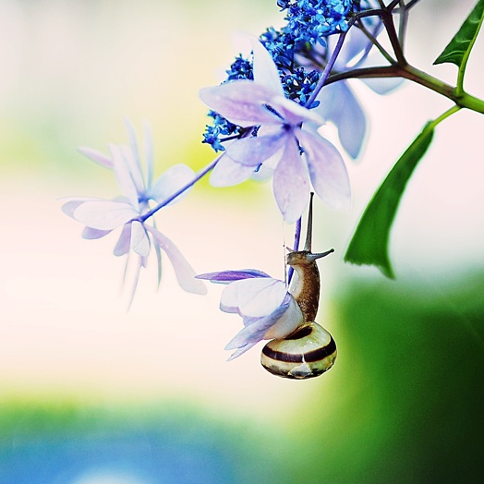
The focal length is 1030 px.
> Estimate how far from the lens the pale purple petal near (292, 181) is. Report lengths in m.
0.248 meters
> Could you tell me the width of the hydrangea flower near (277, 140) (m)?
0.039 meters
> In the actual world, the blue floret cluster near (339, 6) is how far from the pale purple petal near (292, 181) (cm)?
5.2 centimeters
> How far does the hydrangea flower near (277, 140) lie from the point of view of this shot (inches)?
9.8 inches
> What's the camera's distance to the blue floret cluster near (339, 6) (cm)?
26.8 centimeters
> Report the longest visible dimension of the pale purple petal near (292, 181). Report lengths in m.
0.021 meters
